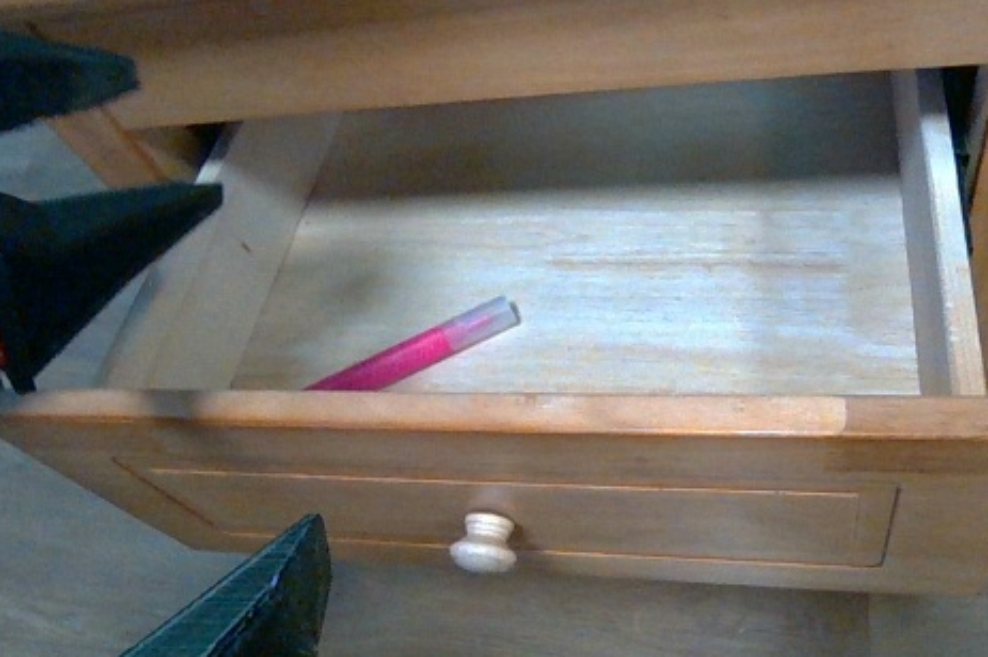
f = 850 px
### Looking down from my wrist, is the pink marker off to my left?
Yes.

### Along the direction of approach, how far does the pink marker lie ahead of the tips?
0.278 m.

### Euclidean distance, fingertips → the open drawer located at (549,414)?
0.159 m.

